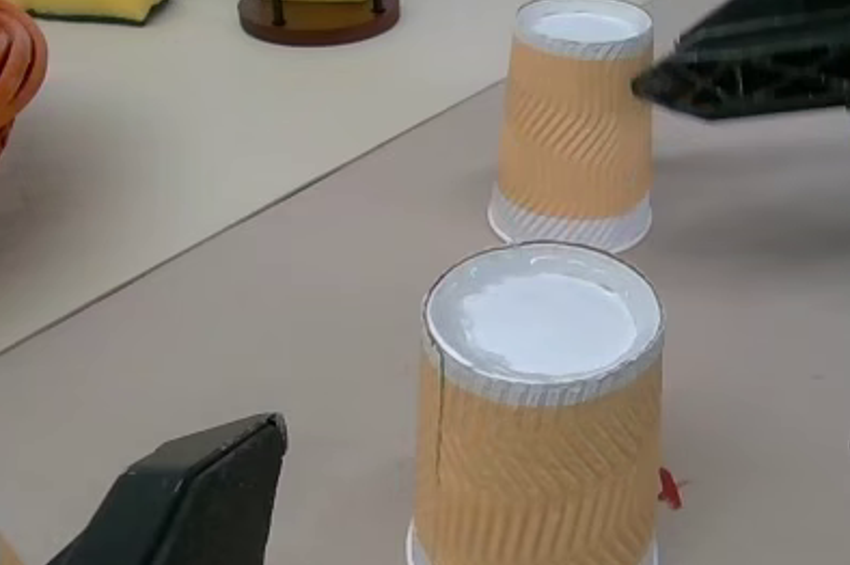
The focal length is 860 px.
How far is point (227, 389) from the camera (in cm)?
28.6
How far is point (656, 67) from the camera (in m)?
0.298
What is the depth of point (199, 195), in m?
0.380
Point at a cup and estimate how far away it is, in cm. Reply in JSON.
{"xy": [538, 410], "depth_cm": 17.0}
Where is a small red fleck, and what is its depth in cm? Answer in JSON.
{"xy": [674, 501], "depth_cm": 25.0}
